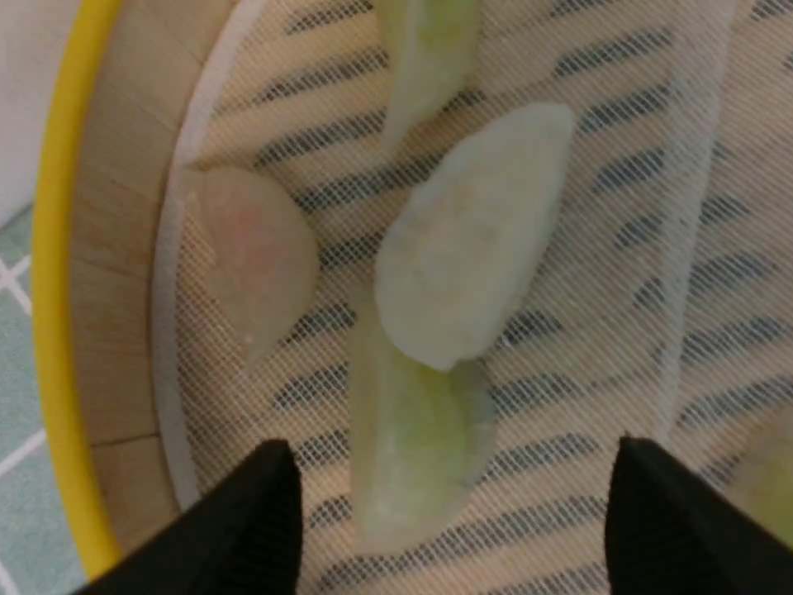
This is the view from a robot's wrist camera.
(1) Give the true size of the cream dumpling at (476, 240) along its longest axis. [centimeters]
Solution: 6.3 centimeters.
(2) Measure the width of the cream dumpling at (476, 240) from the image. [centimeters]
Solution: 3.1 centimeters.
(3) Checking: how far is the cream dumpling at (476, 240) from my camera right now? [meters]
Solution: 0.153 meters.
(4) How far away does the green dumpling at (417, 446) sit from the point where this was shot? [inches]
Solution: 6.1 inches.
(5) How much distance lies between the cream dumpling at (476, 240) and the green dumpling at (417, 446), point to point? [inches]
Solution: 1.8 inches.
